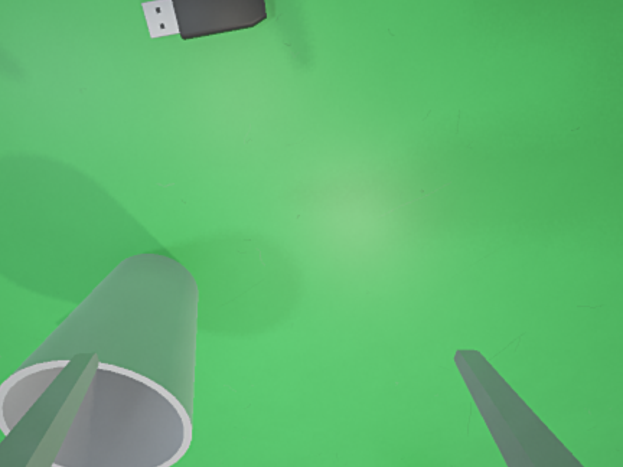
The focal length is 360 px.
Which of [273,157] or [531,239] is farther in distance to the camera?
[531,239]

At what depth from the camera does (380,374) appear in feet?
0.838

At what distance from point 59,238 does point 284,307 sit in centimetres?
13.2

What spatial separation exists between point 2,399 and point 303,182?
152 millimetres

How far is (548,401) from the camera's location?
0.288 m

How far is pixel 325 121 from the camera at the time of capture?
0.168m

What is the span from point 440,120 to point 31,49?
180 millimetres

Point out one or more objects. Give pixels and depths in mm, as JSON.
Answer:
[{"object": "cup", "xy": [130, 342], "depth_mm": 125}, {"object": "USB stick", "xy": [206, 9], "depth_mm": 135}]

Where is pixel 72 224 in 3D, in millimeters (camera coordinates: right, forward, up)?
(-127, 175, 5)

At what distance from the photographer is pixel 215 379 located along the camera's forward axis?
24.2cm

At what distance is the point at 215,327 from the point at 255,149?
0.383 ft

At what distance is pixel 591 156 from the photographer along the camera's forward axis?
0.194 metres

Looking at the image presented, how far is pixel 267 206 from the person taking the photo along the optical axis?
0.185m

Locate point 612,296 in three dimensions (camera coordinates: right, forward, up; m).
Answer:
(0.178, 0.242, -0.038)

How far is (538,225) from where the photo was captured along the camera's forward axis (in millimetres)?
210

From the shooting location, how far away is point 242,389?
24.9 cm

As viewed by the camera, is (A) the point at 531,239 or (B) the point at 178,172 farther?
(A) the point at 531,239
